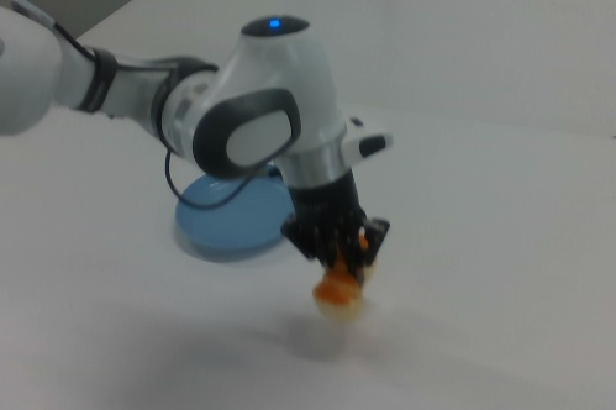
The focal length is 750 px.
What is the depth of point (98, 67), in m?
0.730
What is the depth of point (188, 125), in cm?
70.6
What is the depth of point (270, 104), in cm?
70.9
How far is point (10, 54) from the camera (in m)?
0.568
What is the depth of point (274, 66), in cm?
71.6
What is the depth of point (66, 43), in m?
0.684
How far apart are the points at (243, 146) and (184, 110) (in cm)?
6.8
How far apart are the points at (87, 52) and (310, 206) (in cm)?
28.6
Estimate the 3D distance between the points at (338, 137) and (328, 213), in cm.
9.0
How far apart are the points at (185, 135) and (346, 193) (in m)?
0.204
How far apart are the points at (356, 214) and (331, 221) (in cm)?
3.3
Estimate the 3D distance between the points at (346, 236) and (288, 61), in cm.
24.2
